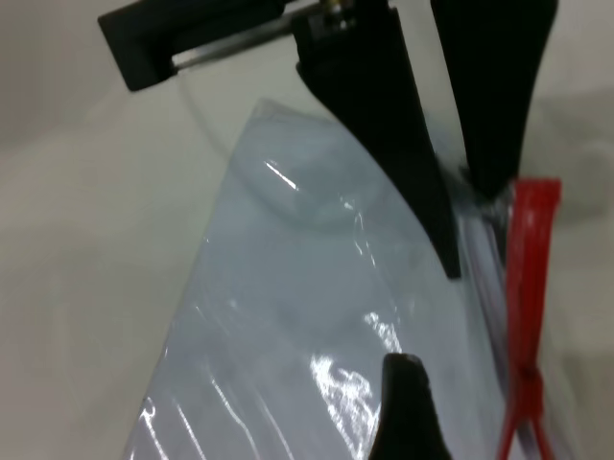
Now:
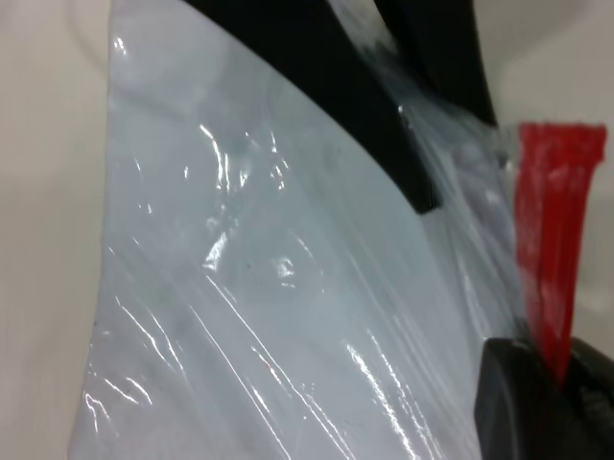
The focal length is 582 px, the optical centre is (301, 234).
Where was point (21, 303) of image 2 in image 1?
[96, 397]
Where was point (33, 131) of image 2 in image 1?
[150, 243]
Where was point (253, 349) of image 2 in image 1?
out of view
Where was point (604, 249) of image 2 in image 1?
out of view
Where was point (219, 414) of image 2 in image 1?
out of view
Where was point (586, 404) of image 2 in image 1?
on the gripper
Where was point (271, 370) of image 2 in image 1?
out of view
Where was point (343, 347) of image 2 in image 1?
out of view
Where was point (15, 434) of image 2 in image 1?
out of view
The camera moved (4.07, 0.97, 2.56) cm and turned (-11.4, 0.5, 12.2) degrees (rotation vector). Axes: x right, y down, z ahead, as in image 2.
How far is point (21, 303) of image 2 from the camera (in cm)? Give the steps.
Same point in image 1: (96, 397)
Lens distortion: small
Corrected for the turn = (96, 397) rotated by (11.4, -0.5, -12.2) degrees = (124, 316)
Shift in x = 124 - 21 = 103 px
Pixels from centre = 124 - 301 = -177 px
Depth = (focal length * move right - pixels from centre * move ahead) / shift = (582 * 4.07 - (-177) * 2.56) / 103 = (2368.74 - (-453.12)) / 103 = 2821.86 / 103 = 27.4 cm
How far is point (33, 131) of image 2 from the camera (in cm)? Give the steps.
Same point in image 1: (150, 243)
Lens distortion: small
Corrected for the turn = (150, 243) rotated by (11.4, -0.5, -12.2) degrees = (136, 160)
Shift in x = 136 - 33 = 103 px
Pixels from centre = 136 - 301 = -165 px
Depth = (focal length * move right - pixels from centre * move ahead) / shift = (582 * 4.07 - (-165) * 2.56) / 103 = (2368.74 - (-422.4)) / 103 = 2791.14 / 103 = 27.1 cm
